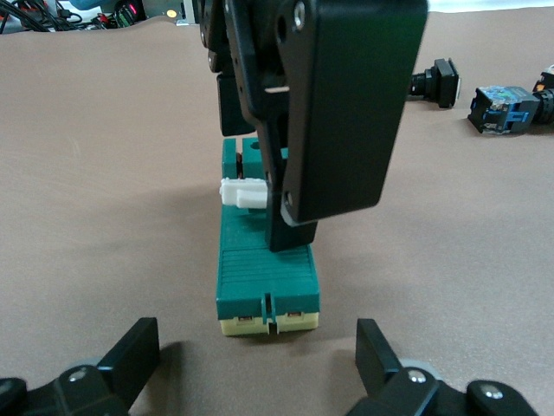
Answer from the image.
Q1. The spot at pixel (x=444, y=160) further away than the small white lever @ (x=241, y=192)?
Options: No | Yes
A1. Yes

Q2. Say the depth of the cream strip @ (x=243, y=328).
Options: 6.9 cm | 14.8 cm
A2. 14.8 cm

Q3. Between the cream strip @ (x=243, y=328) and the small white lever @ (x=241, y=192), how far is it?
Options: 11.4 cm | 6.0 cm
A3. 6.0 cm

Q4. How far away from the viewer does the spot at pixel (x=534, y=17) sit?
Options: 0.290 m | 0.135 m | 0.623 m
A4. 0.623 m

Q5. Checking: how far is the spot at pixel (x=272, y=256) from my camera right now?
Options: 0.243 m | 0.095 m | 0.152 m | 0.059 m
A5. 0.152 m

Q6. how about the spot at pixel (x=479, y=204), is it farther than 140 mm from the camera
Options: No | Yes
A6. Yes

